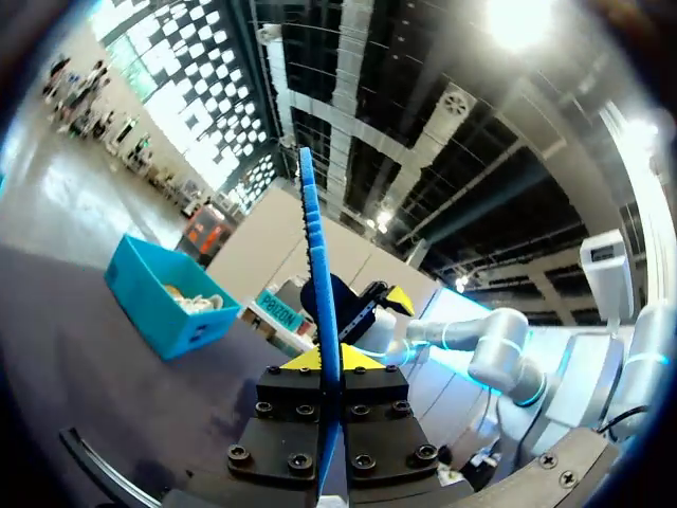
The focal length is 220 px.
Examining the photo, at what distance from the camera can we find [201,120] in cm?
493.4

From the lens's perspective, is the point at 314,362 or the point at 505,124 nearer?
the point at 314,362

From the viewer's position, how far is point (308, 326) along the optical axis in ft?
5.806

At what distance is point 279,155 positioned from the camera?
8.235 meters

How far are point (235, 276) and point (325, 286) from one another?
2739mm

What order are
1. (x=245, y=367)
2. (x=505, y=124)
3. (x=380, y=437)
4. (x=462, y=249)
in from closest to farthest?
1. (x=380, y=437)
2. (x=245, y=367)
3. (x=505, y=124)
4. (x=462, y=249)

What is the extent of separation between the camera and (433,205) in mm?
6165

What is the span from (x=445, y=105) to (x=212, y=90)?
20.839ft

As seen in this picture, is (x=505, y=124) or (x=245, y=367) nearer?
(x=245, y=367)

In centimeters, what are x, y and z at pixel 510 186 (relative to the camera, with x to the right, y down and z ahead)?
(381.9, -159.4, 363.5)

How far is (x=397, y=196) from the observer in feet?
21.501

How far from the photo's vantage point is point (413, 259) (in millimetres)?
7068

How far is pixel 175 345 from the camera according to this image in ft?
1.170

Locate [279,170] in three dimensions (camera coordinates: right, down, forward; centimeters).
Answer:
(-234.1, -363.5, 850.7)

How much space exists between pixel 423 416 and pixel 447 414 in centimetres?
32.2

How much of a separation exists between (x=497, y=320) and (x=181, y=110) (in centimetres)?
744.9

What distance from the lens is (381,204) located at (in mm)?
7419

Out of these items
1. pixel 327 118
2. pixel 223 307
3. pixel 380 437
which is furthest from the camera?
pixel 327 118

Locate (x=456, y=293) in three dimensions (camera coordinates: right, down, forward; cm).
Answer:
(114.1, 32.8, 190.2)

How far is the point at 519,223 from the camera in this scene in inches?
164.36

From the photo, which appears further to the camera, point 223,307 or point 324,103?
point 324,103

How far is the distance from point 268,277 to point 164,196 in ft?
18.852

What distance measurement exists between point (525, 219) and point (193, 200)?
9.733m
